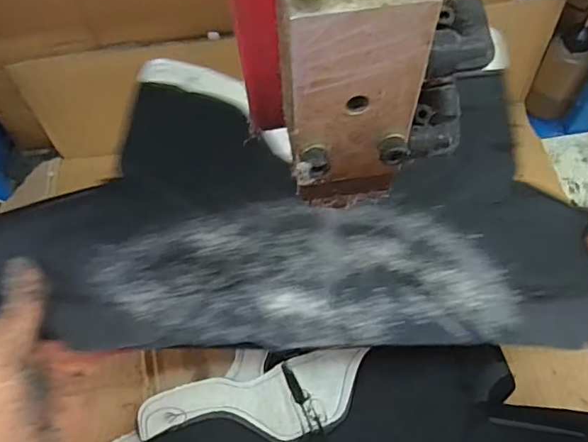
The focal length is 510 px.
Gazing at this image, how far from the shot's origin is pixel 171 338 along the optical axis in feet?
0.908

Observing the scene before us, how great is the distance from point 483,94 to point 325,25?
0.825 feet

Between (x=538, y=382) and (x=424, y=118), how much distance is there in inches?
13.75

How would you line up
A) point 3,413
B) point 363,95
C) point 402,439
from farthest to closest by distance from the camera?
point 402,439
point 3,413
point 363,95

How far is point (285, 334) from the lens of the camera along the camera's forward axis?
0.934ft

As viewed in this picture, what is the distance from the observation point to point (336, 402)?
395 mm

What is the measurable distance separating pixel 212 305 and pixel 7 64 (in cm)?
35.5

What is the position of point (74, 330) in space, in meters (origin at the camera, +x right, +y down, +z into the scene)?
(-0.121, 0.060, 0.279)

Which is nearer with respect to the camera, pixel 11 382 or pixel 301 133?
pixel 301 133

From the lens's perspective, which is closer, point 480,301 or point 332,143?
point 332,143

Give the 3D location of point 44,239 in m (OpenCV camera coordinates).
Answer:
(-0.141, 0.011, 0.287)

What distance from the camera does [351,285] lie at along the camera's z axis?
296 mm

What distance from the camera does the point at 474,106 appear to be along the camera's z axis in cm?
33.1

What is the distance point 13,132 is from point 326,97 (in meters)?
0.532

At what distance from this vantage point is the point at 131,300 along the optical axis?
280 millimetres

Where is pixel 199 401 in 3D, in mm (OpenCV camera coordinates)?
(-77, 147, 411)

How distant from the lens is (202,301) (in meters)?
0.282

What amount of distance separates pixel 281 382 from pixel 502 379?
0.185 m

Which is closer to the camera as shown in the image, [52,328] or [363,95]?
[363,95]

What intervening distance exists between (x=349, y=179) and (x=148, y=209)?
17.4cm

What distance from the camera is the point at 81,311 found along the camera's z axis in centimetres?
27.9

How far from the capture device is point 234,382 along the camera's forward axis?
41.9 cm

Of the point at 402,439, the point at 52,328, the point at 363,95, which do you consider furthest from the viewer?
the point at 402,439
